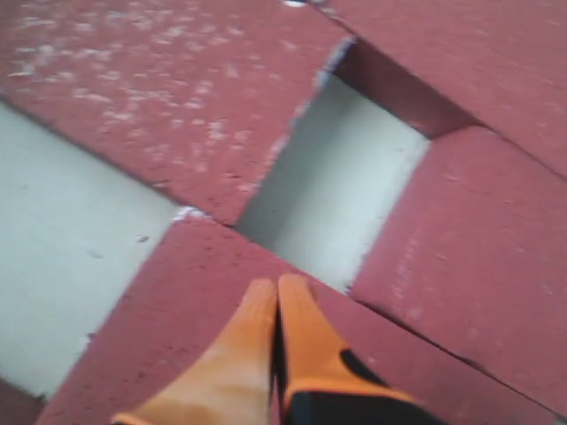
What distance is the spot at pixel (x=267, y=139) from the camera at? Measure in inches. -> Measured from the camera, the spot at pixel (x=267, y=139) is 9 inches away.
How far back from the lens is the spot at pixel (x=283, y=331)? Measure in inches. -> The distance from the camera to the spot at pixel (x=283, y=331) comes out to 4 inches.
depth from camera for the spot at pixel (x=37, y=256)
Measure in inches. -> The range from the camera to the spot at pixel (x=37, y=256) is 9 inches.
Guess how far the spot at pixel (x=328, y=49) is from the lens. Measure in inches. -> Looking through the camera, the spot at pixel (x=328, y=49) is about 9 inches away.
Compute the depth of the spot at pixel (x=519, y=60) in camera coordinates. Measure in inches. -> The spot at pixel (x=519, y=60) lies at roughly 10 inches from the camera.
Less than 19 inches between the lens and the spot at pixel (x=549, y=359)? -> Yes
What's the distance from my viewpoint to the spot at pixel (x=462, y=256)? Measure in inches. -> From the lens, the spot at pixel (x=462, y=256) is about 9 inches away.
Report the point-to-point distance between the spot at pixel (x=549, y=359) and the spot at pixel (x=328, y=49). Measure in inches. -> Going straight from the spot at pixel (x=549, y=359) to the spot at pixel (x=328, y=49) covers 8 inches.
